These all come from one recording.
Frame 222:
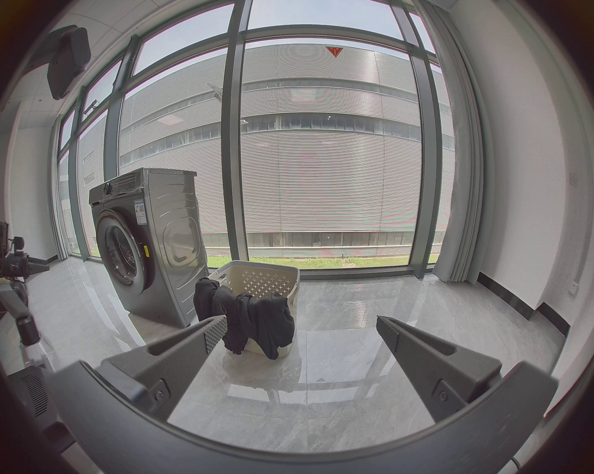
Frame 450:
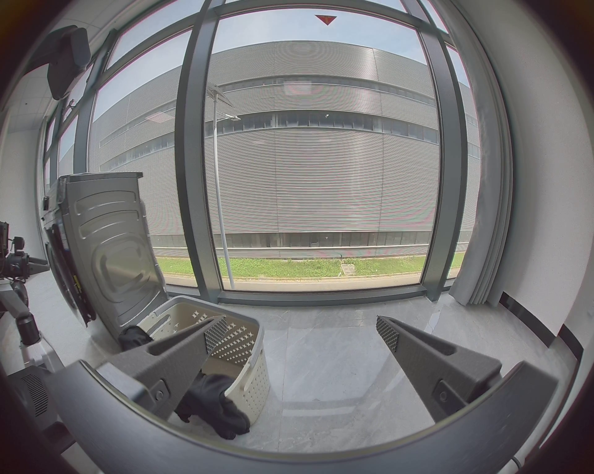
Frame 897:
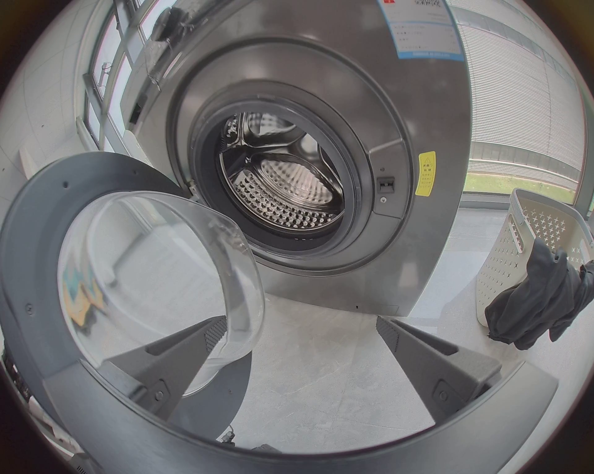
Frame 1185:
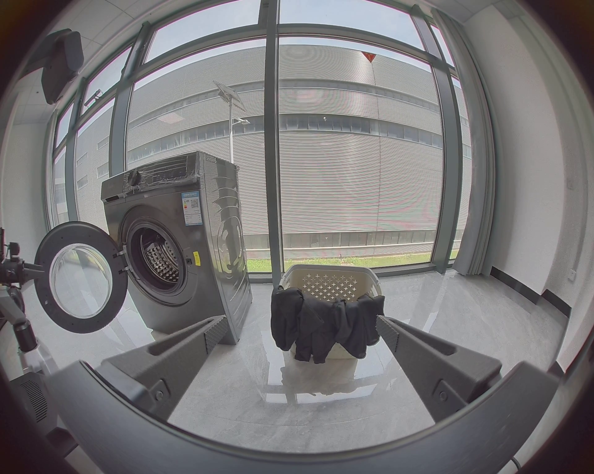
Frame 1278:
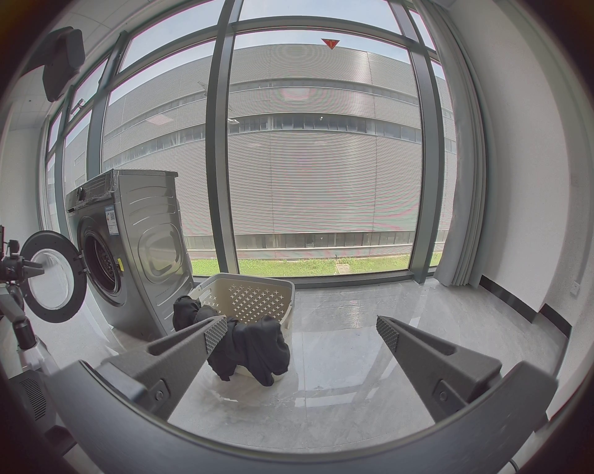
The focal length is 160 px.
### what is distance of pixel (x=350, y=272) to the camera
121.3 cm

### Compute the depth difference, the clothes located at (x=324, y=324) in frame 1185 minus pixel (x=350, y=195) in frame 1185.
-64.3 cm

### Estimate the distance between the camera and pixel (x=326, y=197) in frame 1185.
111.2 cm

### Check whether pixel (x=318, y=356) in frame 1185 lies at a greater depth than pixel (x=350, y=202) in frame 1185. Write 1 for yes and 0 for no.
0

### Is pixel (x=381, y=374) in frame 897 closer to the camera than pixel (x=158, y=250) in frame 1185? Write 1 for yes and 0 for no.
1

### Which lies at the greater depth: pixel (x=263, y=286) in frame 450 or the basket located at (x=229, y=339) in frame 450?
pixel (x=263, y=286) in frame 450

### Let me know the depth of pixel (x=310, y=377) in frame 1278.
51.4 cm

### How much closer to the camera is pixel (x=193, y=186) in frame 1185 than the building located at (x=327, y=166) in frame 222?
62.7 cm

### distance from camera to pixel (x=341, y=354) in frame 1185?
56.2 cm

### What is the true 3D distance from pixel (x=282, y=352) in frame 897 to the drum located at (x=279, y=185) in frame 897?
60.8 cm

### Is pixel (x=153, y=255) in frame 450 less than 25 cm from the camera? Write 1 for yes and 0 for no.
0

